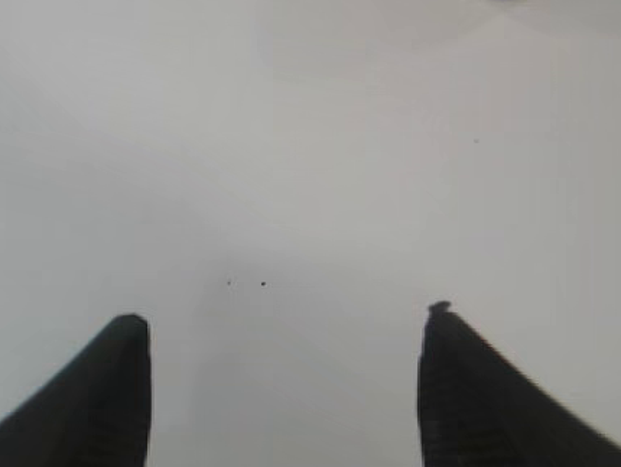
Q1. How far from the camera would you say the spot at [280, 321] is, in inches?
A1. 10.6

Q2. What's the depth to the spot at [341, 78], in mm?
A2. 262

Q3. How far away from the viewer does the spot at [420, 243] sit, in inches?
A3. 10.9

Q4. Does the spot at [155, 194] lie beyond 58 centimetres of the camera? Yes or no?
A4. No.

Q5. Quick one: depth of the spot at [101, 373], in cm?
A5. 9.6

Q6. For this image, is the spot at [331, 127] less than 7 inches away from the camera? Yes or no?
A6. No.

